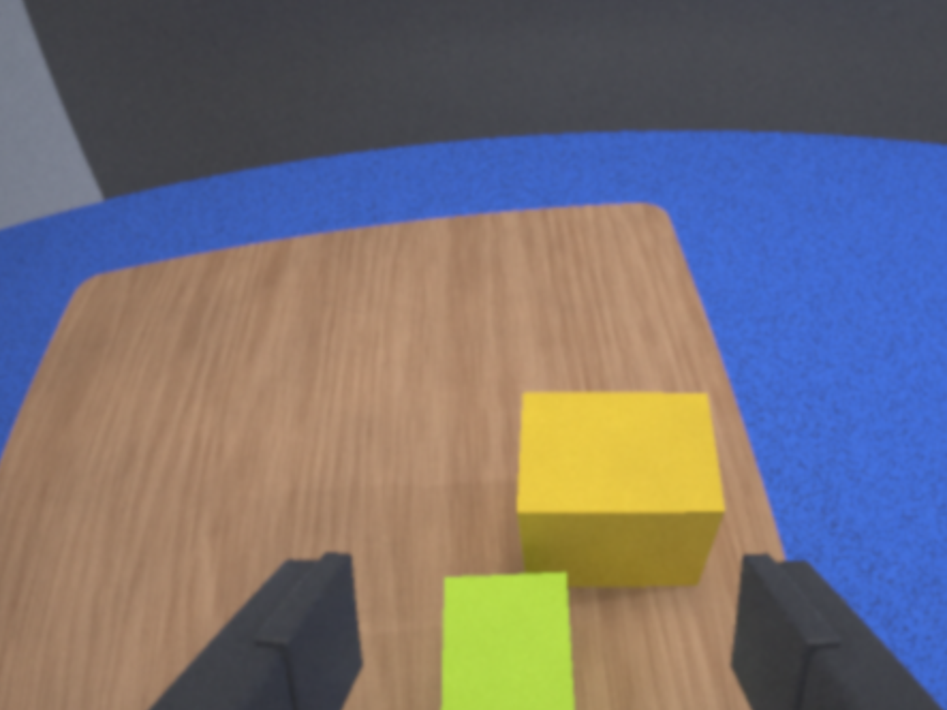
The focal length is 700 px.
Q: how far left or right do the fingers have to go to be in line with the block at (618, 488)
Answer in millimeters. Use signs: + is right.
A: +21
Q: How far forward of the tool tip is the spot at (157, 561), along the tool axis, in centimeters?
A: 10.8
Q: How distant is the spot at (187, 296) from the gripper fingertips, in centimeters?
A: 30.7
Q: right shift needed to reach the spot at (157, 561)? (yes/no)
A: No
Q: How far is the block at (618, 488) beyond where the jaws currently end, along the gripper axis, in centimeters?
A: 7.2
